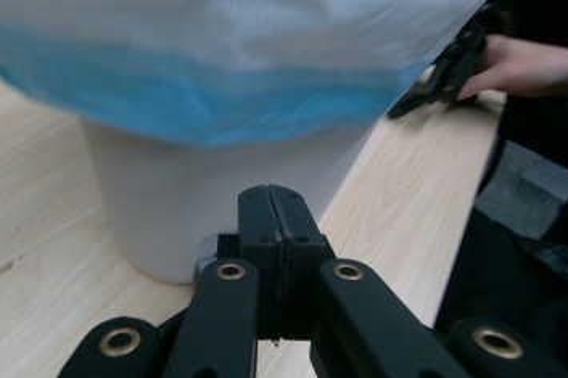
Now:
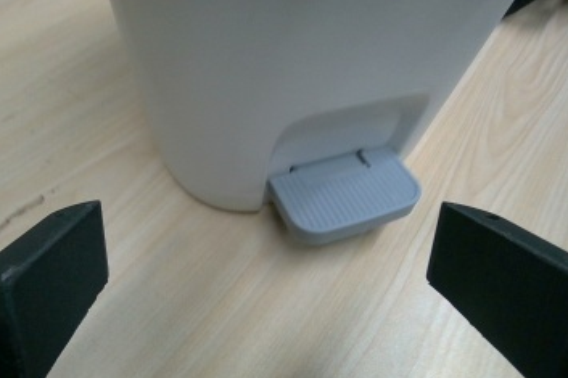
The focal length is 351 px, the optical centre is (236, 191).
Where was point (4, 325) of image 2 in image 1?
on the gripper
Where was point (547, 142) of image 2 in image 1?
[408, 225]
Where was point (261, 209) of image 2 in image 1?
[192, 282]
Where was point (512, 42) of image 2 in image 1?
[396, 139]
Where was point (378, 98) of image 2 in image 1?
hidden
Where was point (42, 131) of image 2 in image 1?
[12, 201]
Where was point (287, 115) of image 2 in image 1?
[205, 225]
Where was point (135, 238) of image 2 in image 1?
[90, 301]
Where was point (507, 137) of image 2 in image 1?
[381, 220]
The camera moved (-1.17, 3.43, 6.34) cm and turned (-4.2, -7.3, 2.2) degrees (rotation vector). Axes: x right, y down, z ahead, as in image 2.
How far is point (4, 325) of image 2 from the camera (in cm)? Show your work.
Same point in image 1: it moves with the camera, so can't triangulate
Estimated depth ≈ 5.5 cm
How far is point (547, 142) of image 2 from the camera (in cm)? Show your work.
Same point in image 1: (408, 225)
Lens distortion: small
Corrected for the turn = (408, 225) rotated by (4.2, 7.3, -2.2) degrees = (467, 193)
Disparity in x = 467 - 547 = -80 px
Pixels from centre = 467 - 236 = 231 px
Depth = (focal length * move right - pixels from centre * move ahead) / disparity = (351 * (-1.17) - 231 * 6.34) / (-80) = (-410.67 - 1464.54) / (-80) = -1875.21 / (-80) = 23.4 cm
